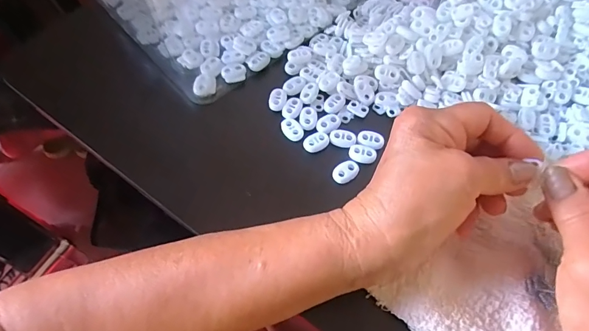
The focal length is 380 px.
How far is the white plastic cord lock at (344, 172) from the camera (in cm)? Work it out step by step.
Edge pixels: (333, 179), (358, 164)
Physical size ≈ 2.3 cm
Size in pixels = √((358 − 333)² + (179 − 164)²) = 29 px
Depth = focal length × physical size / size in pixels = 380 × 2.3 / 29 = 30.1 cm
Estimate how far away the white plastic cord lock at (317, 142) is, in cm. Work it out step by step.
Edge pixels: (303, 147), (328, 137)
Physical size ≈ 2.3 cm
Size in pixels = √((328 − 303)² + (147 − 137)²) = 27 px
Depth = focal length × physical size / size in pixels = 380 × 2.3 / 27 = 32.4 cm
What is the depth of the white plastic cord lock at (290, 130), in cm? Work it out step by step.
Edge pixels: (283, 119), (300, 139)
Physical size ≈ 2.2 cm
Size in pixels = √((300 − 283)² + (139 − 119)²) = 26 px
Depth = focal length × physical size / size in pixels = 380 × 2.2 / 26 = 32.2 cm
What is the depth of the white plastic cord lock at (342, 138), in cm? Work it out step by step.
Edge pixels: (329, 136), (356, 141)
Physical size ≈ 2.3 cm
Size in pixels = √((356 − 329)² + (141 − 136)²) = 27 px
Depth = focal length × physical size / size in pixels = 380 × 2.3 / 27 = 32.4 cm
